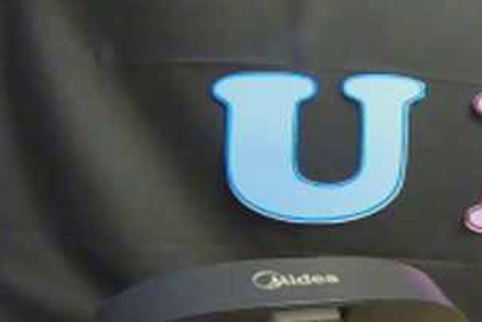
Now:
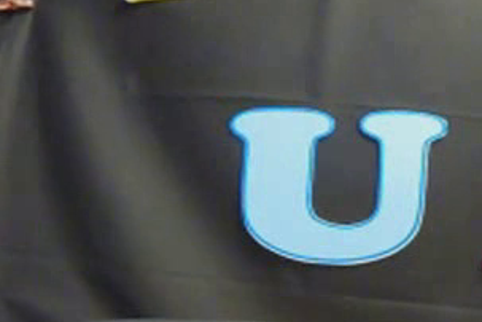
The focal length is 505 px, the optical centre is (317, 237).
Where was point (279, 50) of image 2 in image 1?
[258, 17]
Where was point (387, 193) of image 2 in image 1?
[370, 152]
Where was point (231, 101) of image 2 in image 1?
[211, 67]
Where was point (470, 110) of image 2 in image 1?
[446, 74]
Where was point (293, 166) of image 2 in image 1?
[277, 129]
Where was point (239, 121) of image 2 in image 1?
[221, 86]
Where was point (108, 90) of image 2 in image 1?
[85, 60]
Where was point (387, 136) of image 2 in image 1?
[368, 98]
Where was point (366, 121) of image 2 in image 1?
[347, 85]
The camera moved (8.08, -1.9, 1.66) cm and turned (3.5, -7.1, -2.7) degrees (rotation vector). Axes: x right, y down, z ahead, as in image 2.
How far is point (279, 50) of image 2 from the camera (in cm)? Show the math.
Match in image 1: (258, 17)
Lens distortion: too large to triangulate
Depth ≈ 76.6 cm
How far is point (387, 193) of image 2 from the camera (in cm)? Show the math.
Match in image 1: (370, 152)
Lens distortion: too large to triangulate
Depth ≈ 78.6 cm
